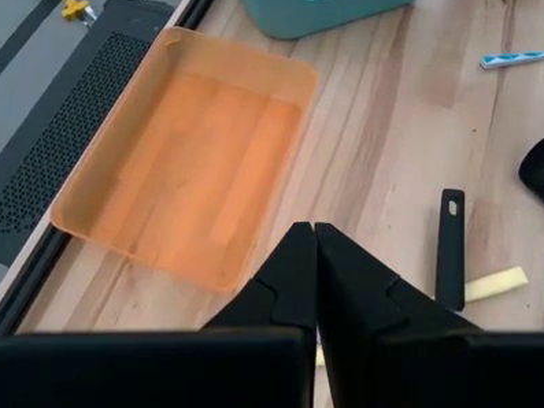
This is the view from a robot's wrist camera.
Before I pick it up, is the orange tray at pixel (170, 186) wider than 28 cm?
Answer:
No.
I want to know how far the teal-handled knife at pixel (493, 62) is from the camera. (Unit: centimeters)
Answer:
It's 55.6 cm away.
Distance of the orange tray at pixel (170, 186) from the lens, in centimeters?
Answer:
Its depth is about 48.5 cm.
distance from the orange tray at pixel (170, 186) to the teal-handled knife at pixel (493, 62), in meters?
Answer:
Somewhere around 0.426 m.
